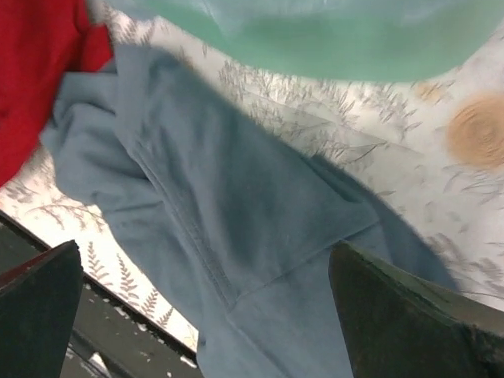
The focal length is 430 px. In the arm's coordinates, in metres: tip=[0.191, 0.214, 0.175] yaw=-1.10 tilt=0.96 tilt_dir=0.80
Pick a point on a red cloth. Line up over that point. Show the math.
Red cloth: pixel (10, 33)
Spot straight below the gripper: (292, 229)
Error right in the picture ≈ -0.243 m
Error up in the picture ≈ 0.162 m
Picture right, in the arm's axes = (cos(yaw), sin(yaw)) = (cos(-1.10), sin(-1.10)) = (0.454, -0.891)
Picture up, in the arm's axes = (-sin(yaw), cos(yaw)) = (0.891, 0.454)
Move = error right × picture right + error up × picture up = -0.243 × (0.454, -0.891) + 0.162 × (0.891, 0.454) = (0.034, 0.290) m
Target = tip + move = (0.191, 0.214) + (0.034, 0.290) = (0.225, 0.504) m
Length of the move = √(0.034² + 0.290²) = 0.292 m
Lined up to begin with (within 0.02 m)? 0.292 ≥ 0.02, so no
